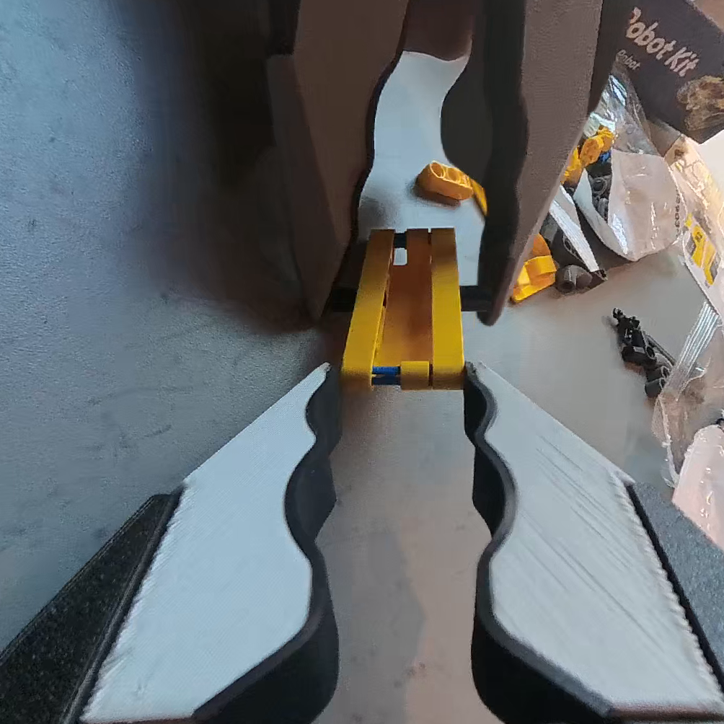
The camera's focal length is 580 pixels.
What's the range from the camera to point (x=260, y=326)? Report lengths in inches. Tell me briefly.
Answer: Looks like 6.5 inches.
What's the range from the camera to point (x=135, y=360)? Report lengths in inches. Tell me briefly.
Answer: Looks like 5.6 inches.
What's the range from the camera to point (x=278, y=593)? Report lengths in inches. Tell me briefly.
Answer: Looks like 2.9 inches.
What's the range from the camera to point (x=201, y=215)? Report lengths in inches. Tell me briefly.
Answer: Looks like 6.6 inches.
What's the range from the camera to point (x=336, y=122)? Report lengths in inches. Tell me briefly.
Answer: Looks like 5.8 inches.
